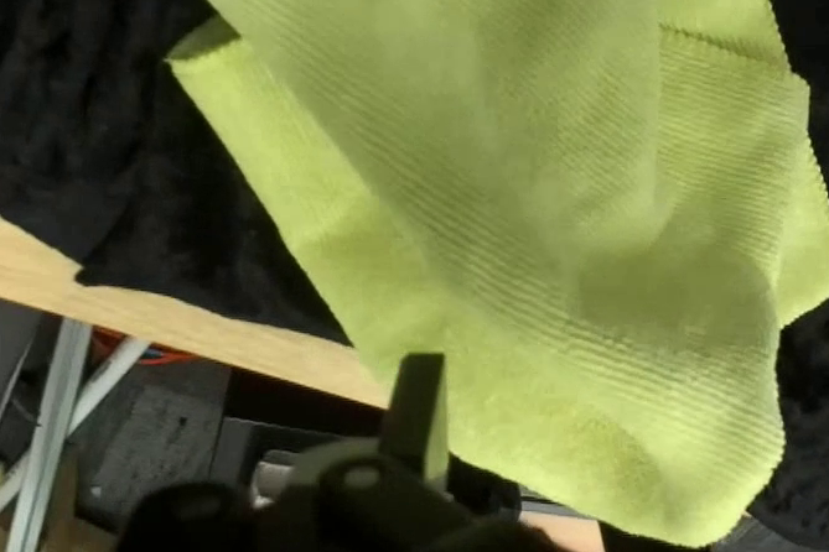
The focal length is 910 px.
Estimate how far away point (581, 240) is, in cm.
20.5
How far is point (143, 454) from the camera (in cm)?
145.4
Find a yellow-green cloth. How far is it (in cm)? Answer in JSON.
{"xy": [493, 86], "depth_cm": 20.2}
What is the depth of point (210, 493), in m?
0.107
